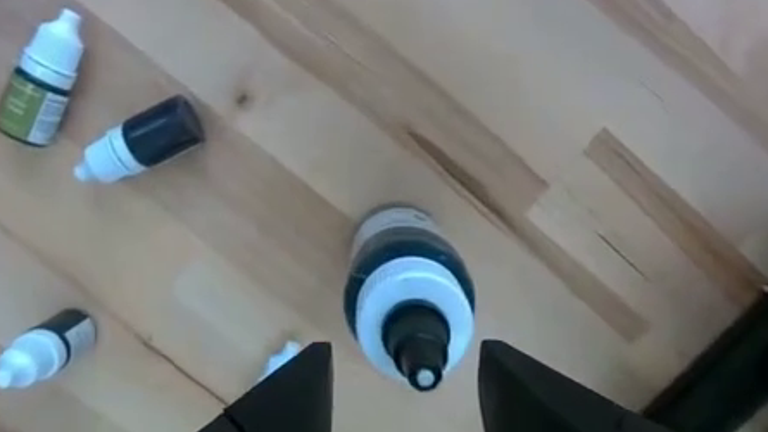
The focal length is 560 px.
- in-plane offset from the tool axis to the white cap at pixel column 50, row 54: 12 cm to the left, then 6 cm up
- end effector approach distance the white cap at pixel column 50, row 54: 11 cm
